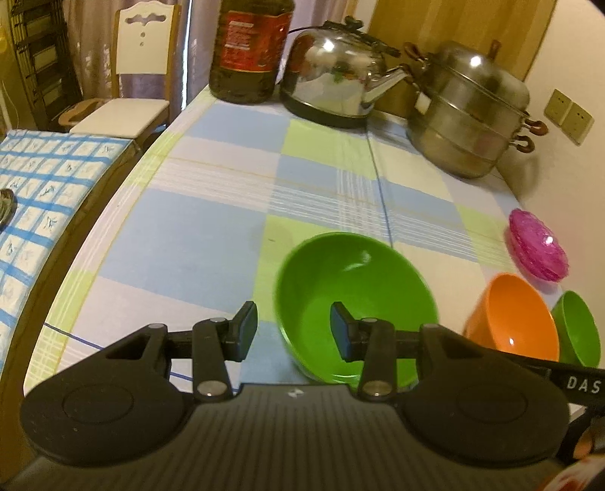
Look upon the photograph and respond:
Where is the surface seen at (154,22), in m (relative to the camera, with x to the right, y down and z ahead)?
(-0.664, -1.029, 0.909)

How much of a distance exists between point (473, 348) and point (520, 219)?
573 mm

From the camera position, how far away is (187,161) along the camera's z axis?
40.2 cm

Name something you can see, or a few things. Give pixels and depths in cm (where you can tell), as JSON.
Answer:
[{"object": "oil bottle", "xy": [250, 49], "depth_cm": 46.1}, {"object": "green bowl", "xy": [356, 298], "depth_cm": 27.6}, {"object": "checked tablecloth", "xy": [212, 227], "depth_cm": 33.4}, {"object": "wall", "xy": [567, 57]}, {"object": "steel steamer pot", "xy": [469, 121], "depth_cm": 46.3}, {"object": "kettle", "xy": [337, 87], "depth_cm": 51.3}]

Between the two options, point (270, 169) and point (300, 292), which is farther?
point (270, 169)

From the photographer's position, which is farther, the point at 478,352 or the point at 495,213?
the point at 495,213

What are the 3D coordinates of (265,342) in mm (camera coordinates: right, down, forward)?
(-29, 96, 258)

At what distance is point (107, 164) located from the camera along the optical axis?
0.760 m

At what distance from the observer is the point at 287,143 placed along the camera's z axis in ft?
1.613

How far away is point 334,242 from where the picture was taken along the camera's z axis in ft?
0.864

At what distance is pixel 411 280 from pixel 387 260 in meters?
0.031

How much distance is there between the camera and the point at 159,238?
1.000 ft

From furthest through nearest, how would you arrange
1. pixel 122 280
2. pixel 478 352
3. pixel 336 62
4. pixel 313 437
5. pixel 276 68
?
pixel 276 68
pixel 336 62
pixel 122 280
pixel 478 352
pixel 313 437

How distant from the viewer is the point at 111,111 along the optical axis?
1059mm

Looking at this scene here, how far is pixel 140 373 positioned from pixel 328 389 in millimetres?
48

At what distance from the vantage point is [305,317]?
0.846 ft

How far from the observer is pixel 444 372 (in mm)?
61

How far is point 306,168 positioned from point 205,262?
9.43 inches
